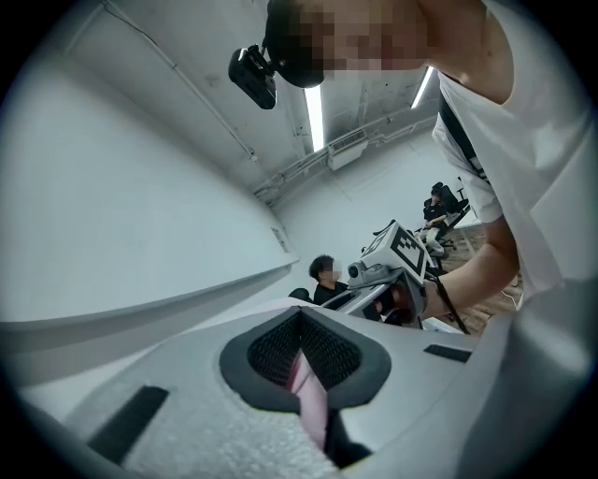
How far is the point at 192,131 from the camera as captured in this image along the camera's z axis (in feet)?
3.746

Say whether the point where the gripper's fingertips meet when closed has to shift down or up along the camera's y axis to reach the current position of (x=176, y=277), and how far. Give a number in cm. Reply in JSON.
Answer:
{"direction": "down", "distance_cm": 13.3}

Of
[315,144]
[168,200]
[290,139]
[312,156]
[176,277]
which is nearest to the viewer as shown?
[176,277]

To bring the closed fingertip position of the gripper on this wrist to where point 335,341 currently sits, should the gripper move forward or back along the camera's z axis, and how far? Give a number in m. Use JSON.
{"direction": "back", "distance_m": 0.043}

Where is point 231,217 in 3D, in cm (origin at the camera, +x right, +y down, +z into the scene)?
(-70.0, -20.5, 138.2)

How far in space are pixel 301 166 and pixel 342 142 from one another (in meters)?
0.995

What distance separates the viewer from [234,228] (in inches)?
51.34

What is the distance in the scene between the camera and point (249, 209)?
2.045 metres

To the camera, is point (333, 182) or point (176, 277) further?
point (333, 182)

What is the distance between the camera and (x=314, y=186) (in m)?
3.326

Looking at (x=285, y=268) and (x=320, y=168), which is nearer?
(x=285, y=268)

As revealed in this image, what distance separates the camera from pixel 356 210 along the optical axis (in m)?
3.110

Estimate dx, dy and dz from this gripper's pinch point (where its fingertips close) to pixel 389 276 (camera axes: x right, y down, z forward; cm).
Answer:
(9.1, -1.1, 2.6)

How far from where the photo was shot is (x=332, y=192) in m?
3.243

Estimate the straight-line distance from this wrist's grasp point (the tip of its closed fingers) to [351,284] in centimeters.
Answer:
11.7

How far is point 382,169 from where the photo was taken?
305.8 centimetres

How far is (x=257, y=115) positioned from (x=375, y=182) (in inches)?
113.86

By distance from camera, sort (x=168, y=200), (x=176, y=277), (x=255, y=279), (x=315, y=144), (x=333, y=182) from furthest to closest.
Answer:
(x=333, y=182) → (x=315, y=144) → (x=255, y=279) → (x=168, y=200) → (x=176, y=277)

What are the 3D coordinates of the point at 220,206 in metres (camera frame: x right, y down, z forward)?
(-0.780, -0.312, 1.303)

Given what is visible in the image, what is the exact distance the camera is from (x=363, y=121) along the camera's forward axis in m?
2.527

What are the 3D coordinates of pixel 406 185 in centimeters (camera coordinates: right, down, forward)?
(271.4, -129.1, 291.3)

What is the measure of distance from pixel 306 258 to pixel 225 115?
2.966 m

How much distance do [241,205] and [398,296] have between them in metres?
1.997

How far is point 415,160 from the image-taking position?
9.469ft

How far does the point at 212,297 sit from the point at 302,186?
3115 millimetres

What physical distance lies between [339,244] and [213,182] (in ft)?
8.729
